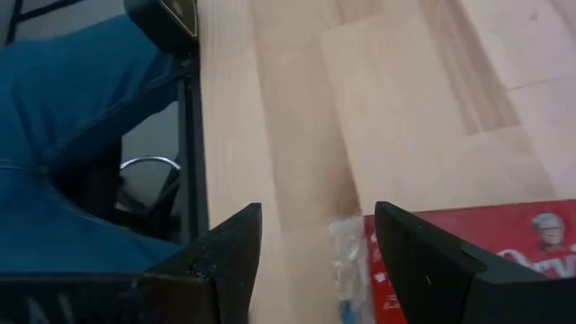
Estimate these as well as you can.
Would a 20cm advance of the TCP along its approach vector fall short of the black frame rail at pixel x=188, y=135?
no

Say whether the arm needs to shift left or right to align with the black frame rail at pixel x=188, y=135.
left

